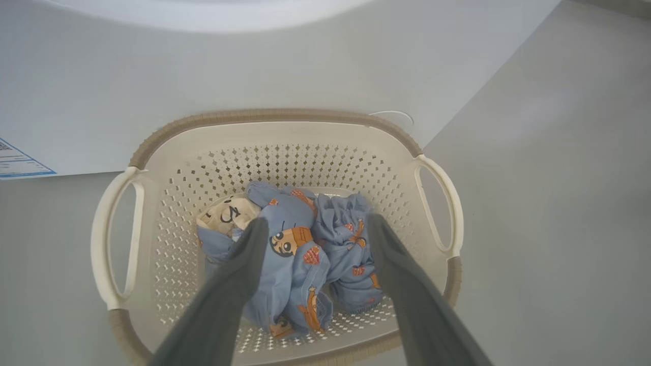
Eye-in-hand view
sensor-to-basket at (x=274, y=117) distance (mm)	264
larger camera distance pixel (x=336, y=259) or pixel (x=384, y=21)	pixel (x=336, y=259)
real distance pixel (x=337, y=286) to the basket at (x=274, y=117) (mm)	206
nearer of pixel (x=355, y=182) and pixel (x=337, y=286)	pixel (x=337, y=286)
